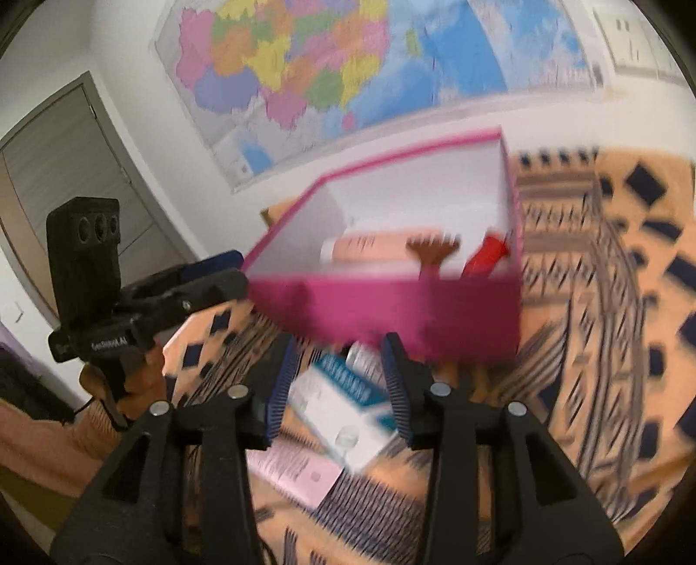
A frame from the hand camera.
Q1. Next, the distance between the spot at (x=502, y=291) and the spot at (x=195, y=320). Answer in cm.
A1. Just about 55.7 centimetres.

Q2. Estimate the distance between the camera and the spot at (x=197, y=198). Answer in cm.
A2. 100.1 centimetres, roughly.

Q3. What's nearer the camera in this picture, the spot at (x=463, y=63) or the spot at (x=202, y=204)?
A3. The nearer one is the spot at (x=463, y=63).

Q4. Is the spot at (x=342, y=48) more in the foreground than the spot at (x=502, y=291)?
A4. no

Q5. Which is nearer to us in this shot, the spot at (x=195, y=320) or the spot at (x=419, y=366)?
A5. That's the spot at (x=419, y=366).

